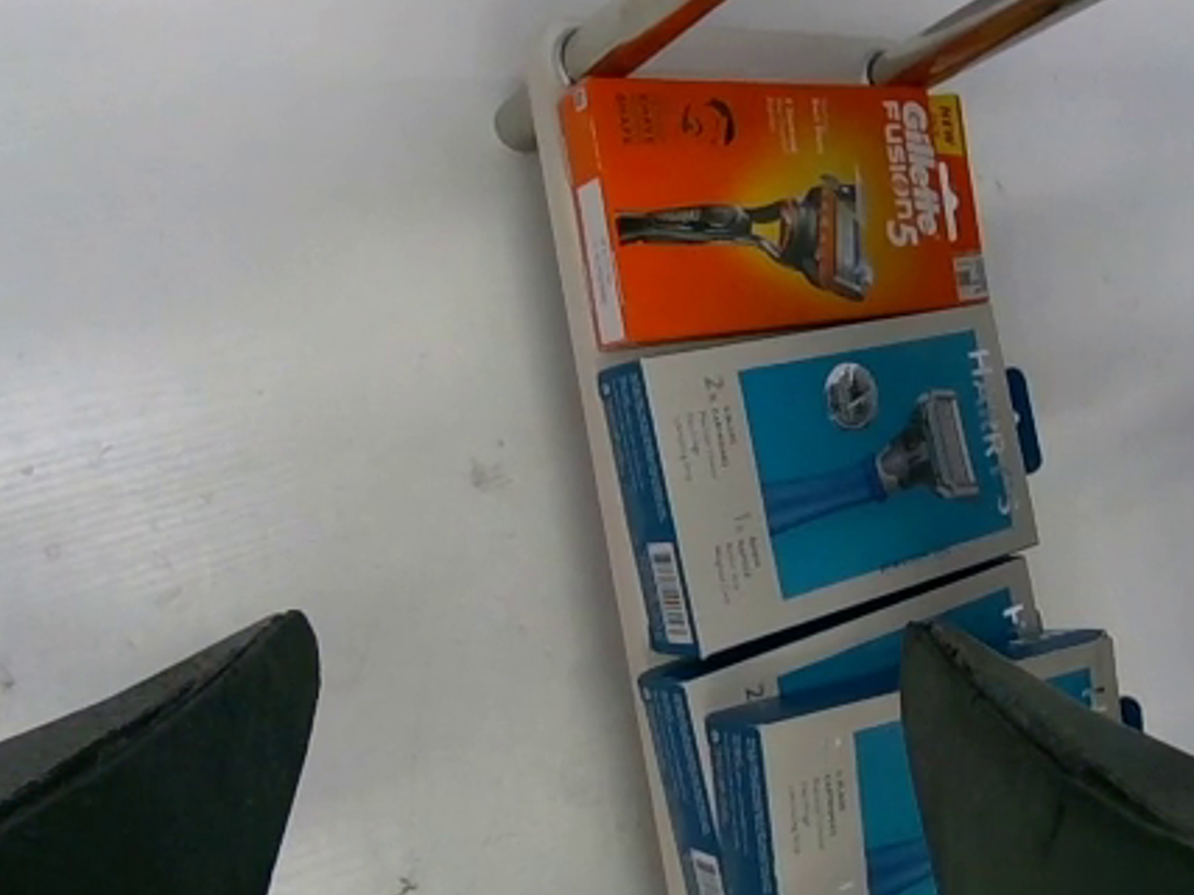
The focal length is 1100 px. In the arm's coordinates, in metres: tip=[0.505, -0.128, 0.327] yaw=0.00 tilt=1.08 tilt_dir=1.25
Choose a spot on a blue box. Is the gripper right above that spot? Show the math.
Blue box: pixel (985, 602)
Going straight down, the gripper lands at: (227, 627)
Offset right in the picture ≈ 0.296 m
Offset up in the picture ≈ 0.015 m
Picture right, in the arm's axes = (cos(yaw), sin(yaw)) = (cos(0.00), sin(0.00)) = (1.000, 0.000)
Picture up, in the arm's axes = (-sin(yaw), cos(yaw)) = (0.000, 1.000)
Move = offset right × picture right + offset up × picture up = 0.296 × (1.000, 0.000) + 0.015 × (0.000, 1.000) = (0.296, 0.015) m
New position = tip + move = (0.505, -0.128) + (0.296, 0.015) = (0.801, -0.113) m
Length of the move = √(0.296² + 0.015²) = 0.296 m
Lined up (within 0.02 m)? 0.296 ≥ 0.02, so no
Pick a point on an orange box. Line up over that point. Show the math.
Orange box: pixel (745, 205)
Going straight down, the gripper lands at: (227, 627)
Offset right in the picture ≈ 0.170 m
Offset up in the picture ≈ 0.168 m
Picture right, in the arm's axes = (cos(yaw), sin(yaw)) = (cos(0.00), sin(0.00)) = (1.000, 0.000)
Picture up, in the arm's axes = (-sin(yaw), cos(yaw)) = (0.000, 1.000)
Move = offset right × picture right + offset up × picture up = 0.170 × (1.000, 0.000) + 0.168 × (0.000, 1.000) = (0.170, 0.168) m
New position = tip + move = (0.505, -0.128) + (0.170, 0.168) = (0.675, 0.040) m
Length of the move = √(0.170² + 0.168²) = 0.239 m
Lined up already (within 0.02 m)? 0.239 ≥ 0.02, so no
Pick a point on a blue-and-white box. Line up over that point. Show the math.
Blue-and-white box: pixel (806, 476)
Going straight down, the gripper lands at: (227, 627)
Offset right in the picture ≈ 0.196 m
Offset up in the picture ≈ 0.062 m
Picture right, in the arm's axes = (cos(yaw), sin(yaw)) = (cos(0.00), sin(0.00)) = (1.000, 0.000)
Picture up, in the arm's axes = (-sin(yaw), cos(yaw)) = (0.000, 1.000)
Move = offset right × picture right + offset up × picture up = 0.196 × (1.000, 0.000) + 0.062 × (0.000, 1.000) = (0.196, 0.062) m
New position = tip + move = (0.505, -0.128) + (0.196, 0.062) = (0.701, -0.066) m
Length of the move = √(0.196² + 0.062²) = 0.206 m
Lined up already (within 0.02 m)? 0.206 ≥ 0.02, so no
